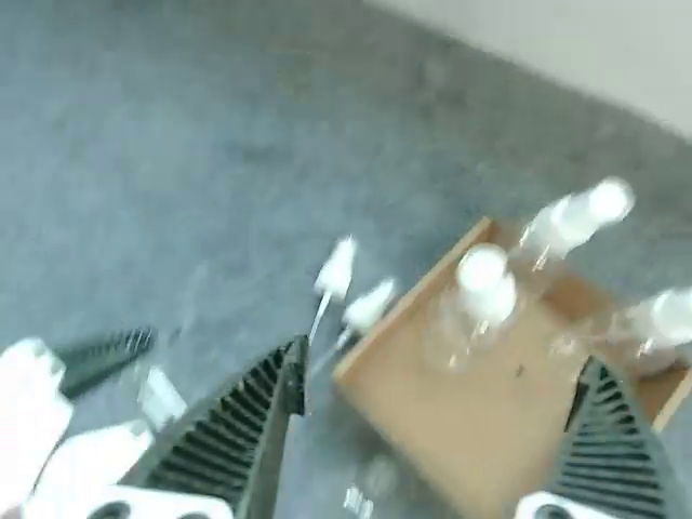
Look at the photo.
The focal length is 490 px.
* **the cardboard box at (519, 433) observed depth (millimetres):** 305
* **camera range to point (475, 18) (millimetres):** 415
* **point (521, 484) camera distance (millimetres):** 294
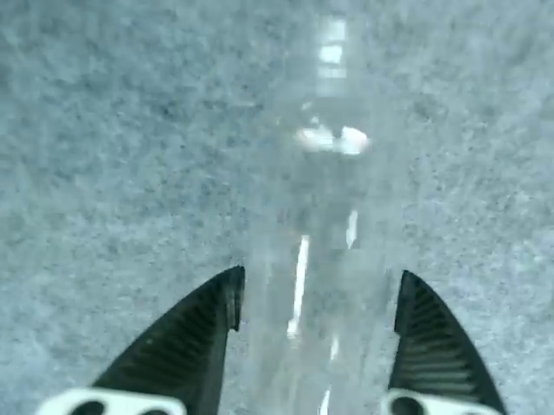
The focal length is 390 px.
* **point (397, 202) observed depth (millimetres):** 135
* **camera range to point (3, 180) (millimetres):** 131
* **point (318, 99) camera distance (millimetres):** 122
